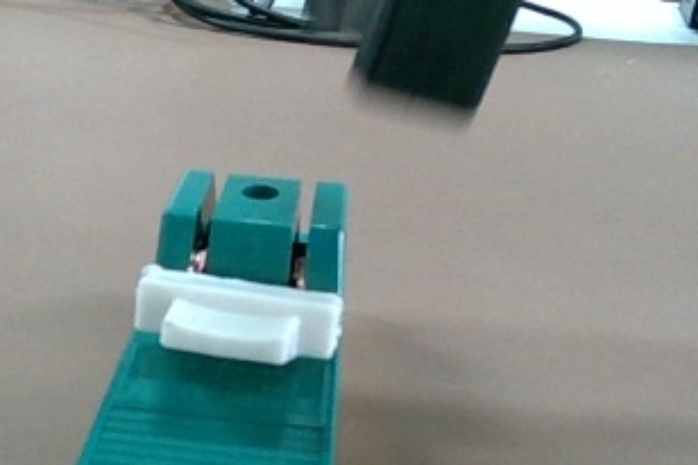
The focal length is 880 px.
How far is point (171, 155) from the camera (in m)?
0.361
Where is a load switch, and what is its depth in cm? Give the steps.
Position in the image: (220, 436)
Edge pixels: (100, 409), (335, 423)
Apparent size = sqrt((335 - 100)^2 + (423 - 409)^2) = 235 px
Real size: about 4.3 cm
Distance from the camera = focal length * real size / apparent size = 880 * 4.3 / 235 = 16.1 cm
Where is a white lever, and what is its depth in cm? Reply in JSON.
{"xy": [239, 314], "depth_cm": 16.5}
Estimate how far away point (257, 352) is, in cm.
15.9
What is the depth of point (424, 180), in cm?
35.1
